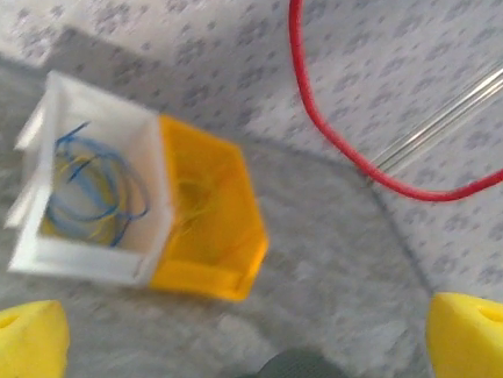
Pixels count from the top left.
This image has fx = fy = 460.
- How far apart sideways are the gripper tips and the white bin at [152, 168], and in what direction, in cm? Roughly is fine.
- left by 9cm
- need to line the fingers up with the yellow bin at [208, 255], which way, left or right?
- left
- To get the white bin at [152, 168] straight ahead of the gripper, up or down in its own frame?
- down
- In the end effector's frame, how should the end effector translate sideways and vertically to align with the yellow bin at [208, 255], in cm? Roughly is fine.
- left by 4cm / down by 26cm
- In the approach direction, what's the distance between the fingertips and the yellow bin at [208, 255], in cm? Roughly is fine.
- 35cm
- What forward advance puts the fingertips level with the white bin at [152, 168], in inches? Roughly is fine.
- 13in
